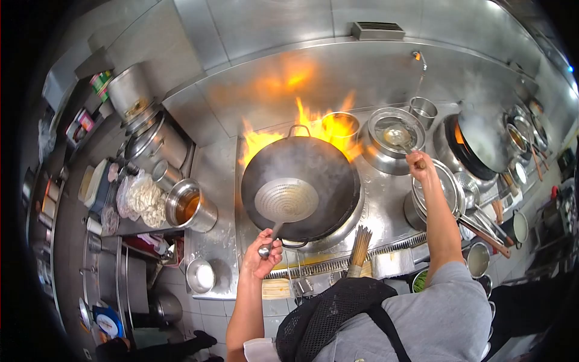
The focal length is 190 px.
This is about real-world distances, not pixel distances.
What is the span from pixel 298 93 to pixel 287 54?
266 mm

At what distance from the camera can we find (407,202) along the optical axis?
766 mm

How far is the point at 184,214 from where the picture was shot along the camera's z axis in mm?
747

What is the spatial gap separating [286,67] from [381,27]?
0.545m

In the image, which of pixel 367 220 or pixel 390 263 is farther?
pixel 367 220

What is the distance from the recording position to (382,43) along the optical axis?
0.723 m

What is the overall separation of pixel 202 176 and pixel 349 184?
2.850 feet

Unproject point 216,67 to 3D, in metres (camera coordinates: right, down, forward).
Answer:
(-0.470, -0.581, 0.766)

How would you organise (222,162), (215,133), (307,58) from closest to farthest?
(307,58) < (222,162) < (215,133)

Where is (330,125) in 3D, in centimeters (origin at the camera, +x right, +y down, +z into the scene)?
(9.9, -21.7, 75.2)

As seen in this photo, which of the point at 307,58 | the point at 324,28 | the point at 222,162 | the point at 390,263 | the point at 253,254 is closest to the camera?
the point at 253,254

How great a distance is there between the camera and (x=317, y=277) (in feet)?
2.192

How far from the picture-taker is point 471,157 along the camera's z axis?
678mm

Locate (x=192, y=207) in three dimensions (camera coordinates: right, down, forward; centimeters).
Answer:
(-55.4, 14.1, 77.1)

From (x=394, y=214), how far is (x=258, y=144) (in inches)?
27.11

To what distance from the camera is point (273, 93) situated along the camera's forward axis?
993 millimetres

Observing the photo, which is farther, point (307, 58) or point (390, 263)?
point (307, 58)

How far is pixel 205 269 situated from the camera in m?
0.648

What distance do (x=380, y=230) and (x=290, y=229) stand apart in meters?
0.415

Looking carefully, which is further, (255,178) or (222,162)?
(222,162)

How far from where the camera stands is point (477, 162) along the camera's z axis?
0.663m

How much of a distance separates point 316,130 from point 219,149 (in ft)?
2.191

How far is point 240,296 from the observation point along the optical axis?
1.204 feet
